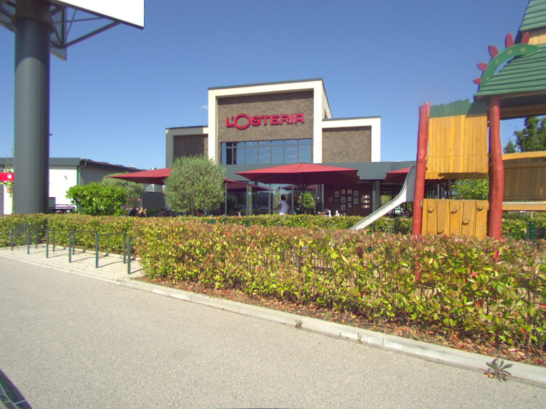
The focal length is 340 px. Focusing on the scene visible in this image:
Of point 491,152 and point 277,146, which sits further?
point 277,146

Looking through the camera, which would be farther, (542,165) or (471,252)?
(542,165)

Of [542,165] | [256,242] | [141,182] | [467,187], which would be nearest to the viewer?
[256,242]

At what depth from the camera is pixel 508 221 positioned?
5.82m

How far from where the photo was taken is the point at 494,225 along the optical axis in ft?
19.1

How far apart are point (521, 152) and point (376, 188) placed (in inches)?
626

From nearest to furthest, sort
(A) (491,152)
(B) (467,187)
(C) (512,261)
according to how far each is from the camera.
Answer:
(C) (512,261)
(A) (491,152)
(B) (467,187)

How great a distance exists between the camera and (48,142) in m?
14.0

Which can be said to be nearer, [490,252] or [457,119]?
[490,252]

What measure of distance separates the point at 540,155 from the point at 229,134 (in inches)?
793

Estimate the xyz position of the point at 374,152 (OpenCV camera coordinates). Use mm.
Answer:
(6268, -3166, 21383)

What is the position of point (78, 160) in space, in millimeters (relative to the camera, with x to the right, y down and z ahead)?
(-17422, -3840, 29944)

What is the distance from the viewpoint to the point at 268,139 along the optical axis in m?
23.2

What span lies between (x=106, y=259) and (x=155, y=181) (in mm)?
7843

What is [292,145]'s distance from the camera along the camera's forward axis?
904 inches

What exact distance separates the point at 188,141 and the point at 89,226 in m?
14.7

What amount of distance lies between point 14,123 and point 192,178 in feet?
30.5

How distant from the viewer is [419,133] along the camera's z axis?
6.37 metres

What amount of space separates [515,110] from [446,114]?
62.1 inches

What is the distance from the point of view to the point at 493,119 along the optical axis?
5814mm

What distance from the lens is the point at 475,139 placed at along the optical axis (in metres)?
5.99

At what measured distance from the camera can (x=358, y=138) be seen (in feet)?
71.5

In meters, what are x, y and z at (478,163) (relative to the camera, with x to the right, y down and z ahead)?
(3.54, -0.69, 5.97)
